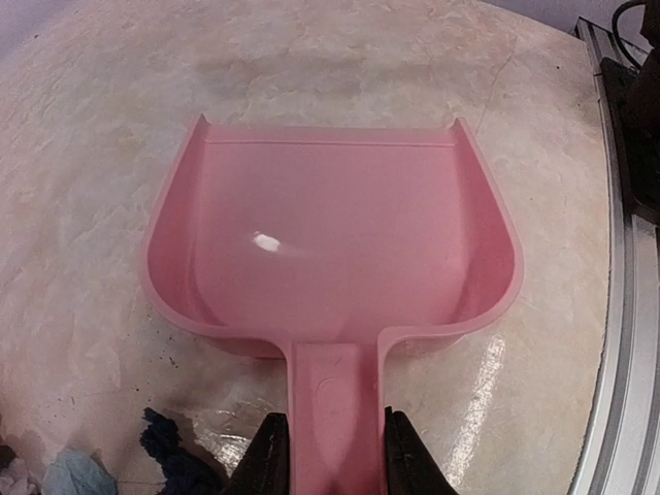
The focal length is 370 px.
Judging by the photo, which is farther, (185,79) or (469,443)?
(185,79)

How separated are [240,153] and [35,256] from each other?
0.144 metres

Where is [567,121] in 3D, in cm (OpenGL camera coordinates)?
(17.0, 9.1, -21.2)

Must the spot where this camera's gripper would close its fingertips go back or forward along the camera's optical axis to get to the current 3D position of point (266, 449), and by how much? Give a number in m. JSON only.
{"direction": "back", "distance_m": 0.024}

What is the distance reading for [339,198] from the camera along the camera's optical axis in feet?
0.537

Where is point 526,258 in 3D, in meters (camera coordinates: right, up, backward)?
(0.097, -0.005, -0.163)

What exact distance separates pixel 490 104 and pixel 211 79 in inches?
7.73

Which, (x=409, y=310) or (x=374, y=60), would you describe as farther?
(x=374, y=60)

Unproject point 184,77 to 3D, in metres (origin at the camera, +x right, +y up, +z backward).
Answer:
(-0.111, 0.129, -0.240)

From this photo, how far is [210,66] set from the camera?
0.245 m

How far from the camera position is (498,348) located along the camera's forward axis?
0.468 feet

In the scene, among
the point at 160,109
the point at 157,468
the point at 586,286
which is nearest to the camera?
the point at 157,468

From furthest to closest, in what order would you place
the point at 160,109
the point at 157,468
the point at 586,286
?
the point at 160,109 → the point at 586,286 → the point at 157,468

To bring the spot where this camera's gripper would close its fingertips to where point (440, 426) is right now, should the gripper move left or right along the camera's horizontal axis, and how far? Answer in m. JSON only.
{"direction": "right", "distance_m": 0.042}

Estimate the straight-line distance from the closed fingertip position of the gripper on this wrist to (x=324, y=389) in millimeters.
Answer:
15

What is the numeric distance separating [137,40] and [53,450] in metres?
0.345

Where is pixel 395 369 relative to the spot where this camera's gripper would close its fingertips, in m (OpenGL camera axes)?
(0.025, 0.002, -0.046)

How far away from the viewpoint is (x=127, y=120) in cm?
22.0

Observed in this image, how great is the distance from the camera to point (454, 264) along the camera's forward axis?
14.9 centimetres

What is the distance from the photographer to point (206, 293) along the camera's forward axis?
0.145 meters

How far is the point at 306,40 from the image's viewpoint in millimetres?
257

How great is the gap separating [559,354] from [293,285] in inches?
4.90

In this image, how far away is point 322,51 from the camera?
0.813 feet

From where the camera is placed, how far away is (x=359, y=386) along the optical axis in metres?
0.090

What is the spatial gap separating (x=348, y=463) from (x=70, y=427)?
0.139 meters

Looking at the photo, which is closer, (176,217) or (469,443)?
(469,443)

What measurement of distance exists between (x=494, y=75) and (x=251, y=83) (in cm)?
17.9
